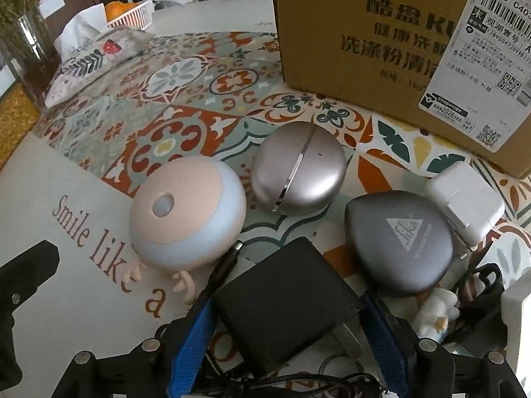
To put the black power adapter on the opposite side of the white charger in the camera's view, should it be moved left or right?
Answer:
right
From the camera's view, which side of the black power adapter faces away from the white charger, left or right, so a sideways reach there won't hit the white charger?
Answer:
left
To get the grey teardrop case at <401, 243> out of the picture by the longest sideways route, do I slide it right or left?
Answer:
left
